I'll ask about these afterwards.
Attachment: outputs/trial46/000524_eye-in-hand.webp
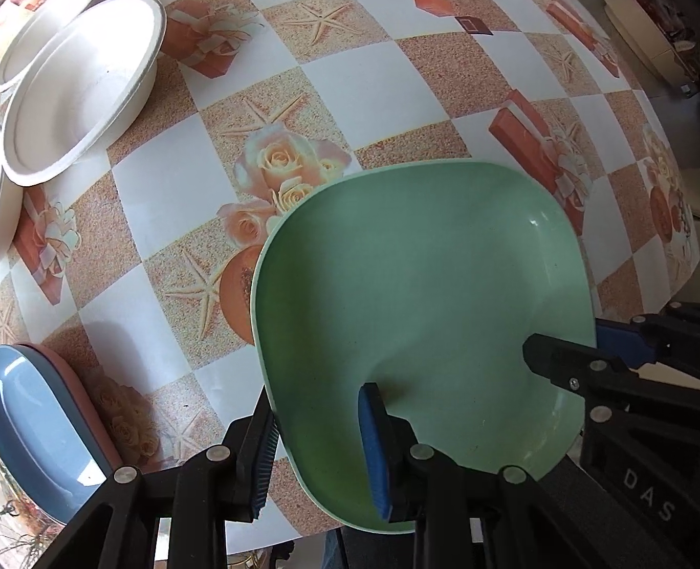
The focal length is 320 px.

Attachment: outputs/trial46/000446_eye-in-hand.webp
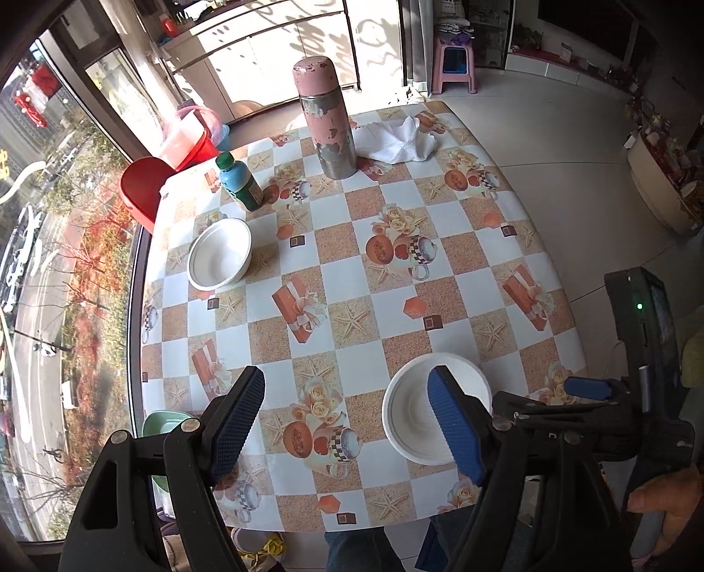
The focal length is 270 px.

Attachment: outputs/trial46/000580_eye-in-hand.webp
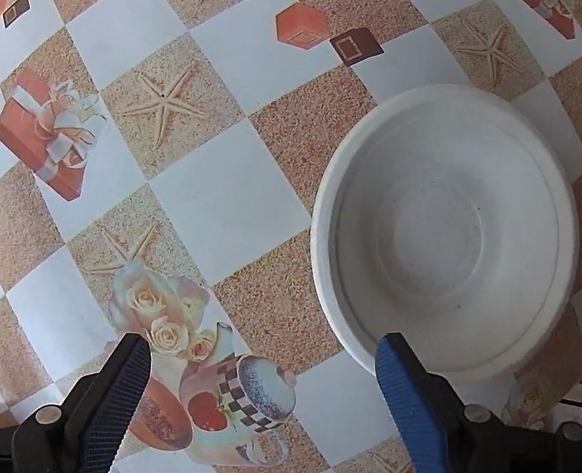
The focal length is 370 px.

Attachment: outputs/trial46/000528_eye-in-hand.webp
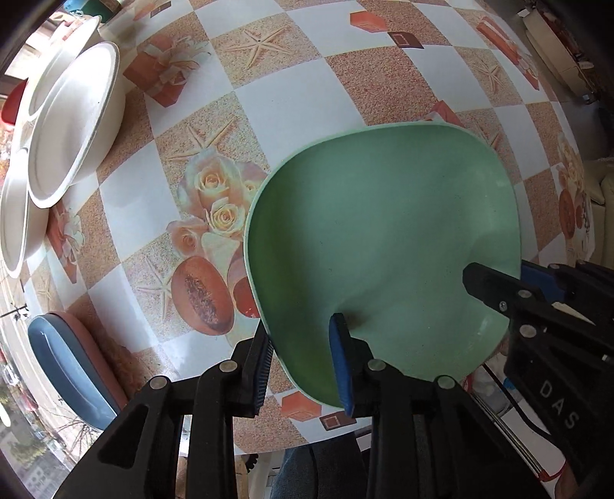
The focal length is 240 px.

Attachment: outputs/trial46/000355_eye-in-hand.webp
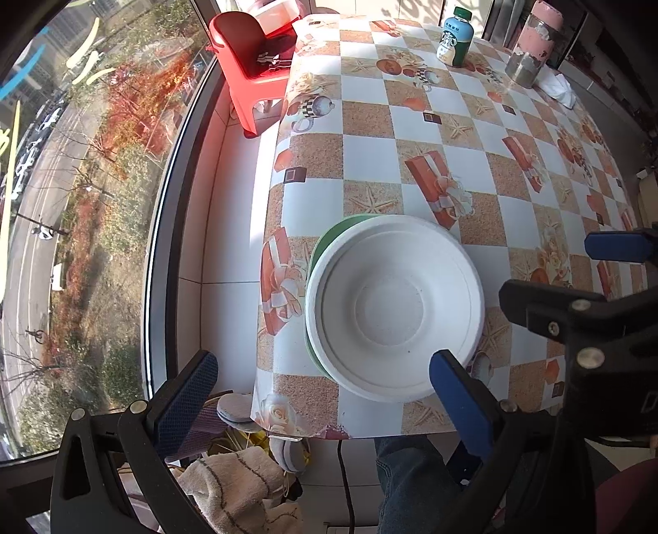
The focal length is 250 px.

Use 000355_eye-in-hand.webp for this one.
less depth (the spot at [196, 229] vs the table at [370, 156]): The table at [370, 156]
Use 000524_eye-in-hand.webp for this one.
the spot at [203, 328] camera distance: 12 centimetres
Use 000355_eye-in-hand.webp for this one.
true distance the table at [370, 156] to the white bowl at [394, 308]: 17 centimetres
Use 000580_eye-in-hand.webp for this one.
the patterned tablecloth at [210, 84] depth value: 18 centimetres
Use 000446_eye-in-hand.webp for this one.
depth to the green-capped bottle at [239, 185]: 39 centimetres
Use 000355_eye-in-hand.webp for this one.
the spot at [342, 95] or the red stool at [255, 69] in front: The spot at [342, 95]
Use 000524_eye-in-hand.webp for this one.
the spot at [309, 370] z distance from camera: 12 centimetres
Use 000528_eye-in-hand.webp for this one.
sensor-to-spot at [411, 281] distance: 11 centimetres
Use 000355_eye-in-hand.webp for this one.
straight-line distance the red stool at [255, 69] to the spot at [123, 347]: 100 centimetres
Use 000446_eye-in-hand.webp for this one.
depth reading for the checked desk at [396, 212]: 41 centimetres
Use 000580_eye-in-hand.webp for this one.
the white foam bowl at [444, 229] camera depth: 18 centimetres
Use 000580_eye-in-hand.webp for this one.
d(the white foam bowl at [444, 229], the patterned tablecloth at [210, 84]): 14 centimetres
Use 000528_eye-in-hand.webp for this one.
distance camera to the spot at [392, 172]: 10 centimetres
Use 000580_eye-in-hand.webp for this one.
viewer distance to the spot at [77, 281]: 18 centimetres
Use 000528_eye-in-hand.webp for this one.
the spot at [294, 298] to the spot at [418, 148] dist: 9 centimetres
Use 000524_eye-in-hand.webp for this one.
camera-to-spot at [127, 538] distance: 4 centimetres
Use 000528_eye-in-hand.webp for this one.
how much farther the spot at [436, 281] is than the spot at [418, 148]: 3 centimetres
